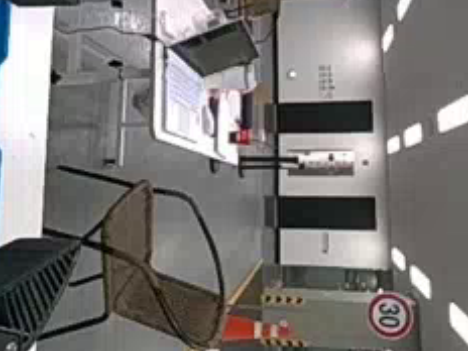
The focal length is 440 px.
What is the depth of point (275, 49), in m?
8.859
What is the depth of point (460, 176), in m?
5.071
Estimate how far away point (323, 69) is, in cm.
875.5
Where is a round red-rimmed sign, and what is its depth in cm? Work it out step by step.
Position in the image: (392, 307)
Endpoints: (370, 316), (412, 316)
Size in pixels = 412 − 370 = 42 px
Actual size ≈ 42.7 cm
Distance = focal length × actual size ÷ size in pixels = 440 × 42.7 ÷ 42 = 447.3 cm
